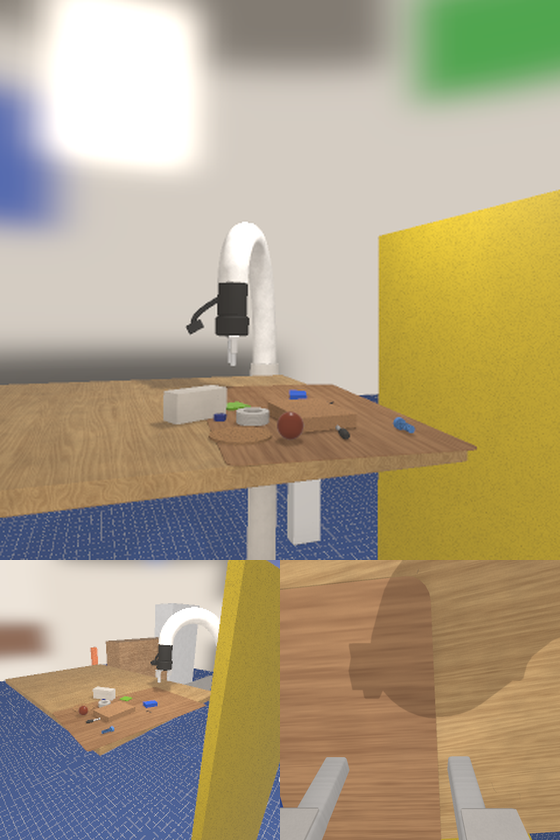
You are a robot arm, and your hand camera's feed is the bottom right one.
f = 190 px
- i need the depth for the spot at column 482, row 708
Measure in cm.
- Judging by eye, the spot at column 482, row 708 is 15.8 centimetres from the camera.
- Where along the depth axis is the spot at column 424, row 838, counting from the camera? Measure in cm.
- From the viewpoint of this photo, the spot at column 424, row 838 is 25.5 centimetres away.
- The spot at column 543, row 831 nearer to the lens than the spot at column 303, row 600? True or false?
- false
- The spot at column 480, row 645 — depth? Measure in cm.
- The range from the camera to the spot at column 480, row 645 is 13.4 centimetres.
